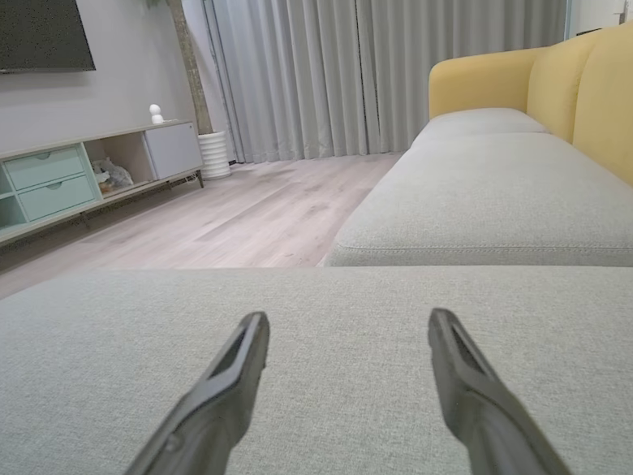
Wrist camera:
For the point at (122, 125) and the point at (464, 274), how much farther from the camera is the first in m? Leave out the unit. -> 2.49
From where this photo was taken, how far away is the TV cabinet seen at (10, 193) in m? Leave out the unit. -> 1.91
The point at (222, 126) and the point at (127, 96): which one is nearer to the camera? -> point at (127, 96)
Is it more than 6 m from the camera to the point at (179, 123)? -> No.
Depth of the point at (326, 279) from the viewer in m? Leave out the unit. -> 0.44
